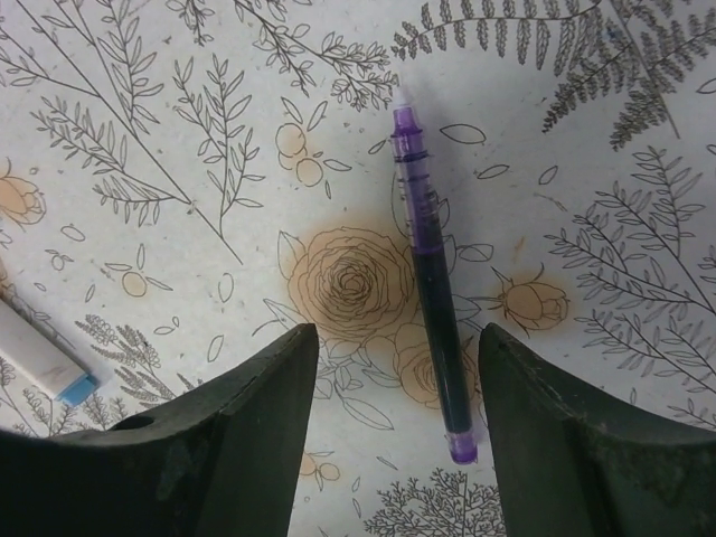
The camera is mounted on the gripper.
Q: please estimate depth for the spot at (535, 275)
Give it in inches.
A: 5.6 inches
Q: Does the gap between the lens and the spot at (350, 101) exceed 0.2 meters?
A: no
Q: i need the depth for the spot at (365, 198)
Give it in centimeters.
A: 14.4 centimeters
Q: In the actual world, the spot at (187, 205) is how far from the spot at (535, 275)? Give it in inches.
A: 4.3 inches
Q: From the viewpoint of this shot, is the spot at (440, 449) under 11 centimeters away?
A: no
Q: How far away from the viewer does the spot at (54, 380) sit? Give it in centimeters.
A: 18.2 centimeters
